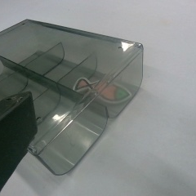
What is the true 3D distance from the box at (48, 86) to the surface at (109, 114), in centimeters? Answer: 7.9 centimeters
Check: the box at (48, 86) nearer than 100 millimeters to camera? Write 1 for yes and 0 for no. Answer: 0
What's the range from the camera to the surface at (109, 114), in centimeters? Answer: 15.4 centimeters
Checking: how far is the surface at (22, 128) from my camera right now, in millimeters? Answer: 80 millimeters
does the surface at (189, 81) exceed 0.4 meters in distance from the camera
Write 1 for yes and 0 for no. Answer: 0
